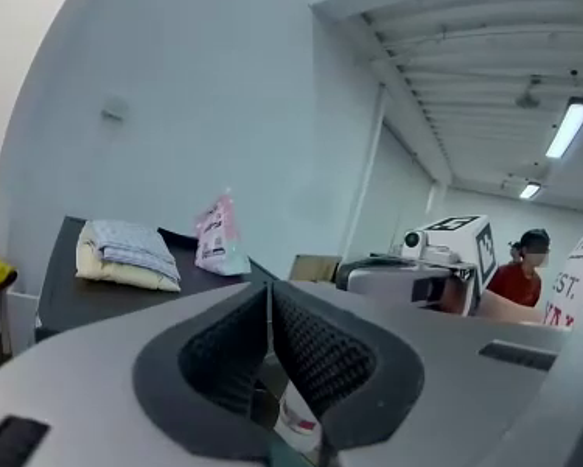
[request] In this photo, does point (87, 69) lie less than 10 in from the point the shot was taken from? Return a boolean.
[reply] false
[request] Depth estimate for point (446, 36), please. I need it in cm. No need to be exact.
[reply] 121 cm, roughly.
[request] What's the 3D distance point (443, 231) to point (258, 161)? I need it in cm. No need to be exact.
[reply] About 111 cm.
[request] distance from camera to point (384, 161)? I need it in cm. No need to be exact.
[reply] It's 257 cm away.
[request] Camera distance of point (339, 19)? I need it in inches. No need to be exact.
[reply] It's roughly 45 in from the lens.
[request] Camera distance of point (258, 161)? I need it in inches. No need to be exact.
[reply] It's 48 in away.
